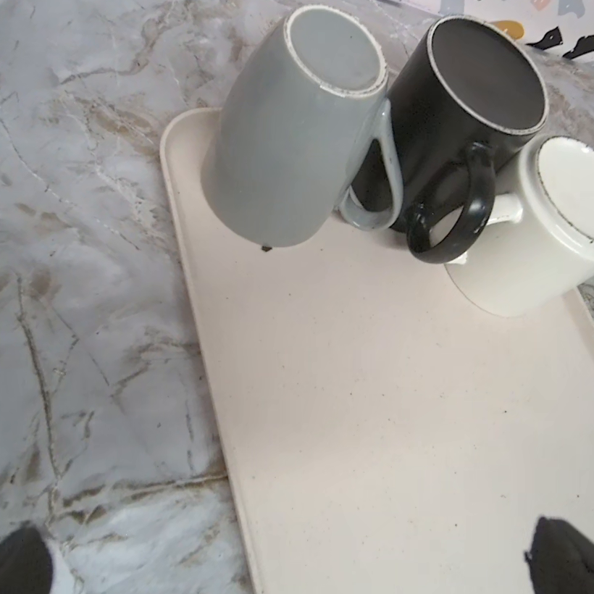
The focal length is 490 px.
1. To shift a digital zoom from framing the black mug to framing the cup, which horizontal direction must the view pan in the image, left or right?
left
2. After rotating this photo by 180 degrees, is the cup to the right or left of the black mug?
right
